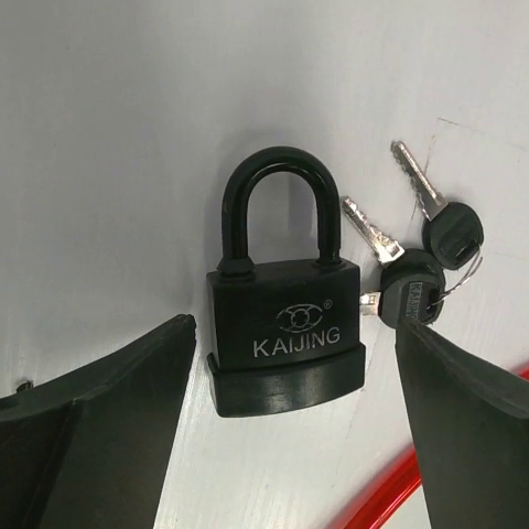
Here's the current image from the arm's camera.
### What's the straight-line gap from fingertip to the shackle in centimetres? Round it. Say it as you would aloud.
six centimetres

### How far do the fingertips need to slide left or right to match up with the silver key at (431,201) in centimetres? Round it. Say it as you would aloud.
right six centimetres

### How far left/right must the TCP travel to sit in line with the small key at (453,234) in centimetres? Round it. Say it as you would aloud.
right seven centimetres

### Going 9.1 centimetres along the direction the fingers point: short of the small key at (453,234) still? Write 1 for yes and 0 for no.
0

### From this vantage point, how far off is the silver key at (431,201) in centimetres? Round it. Say it as you would aloud.
eighteen centimetres

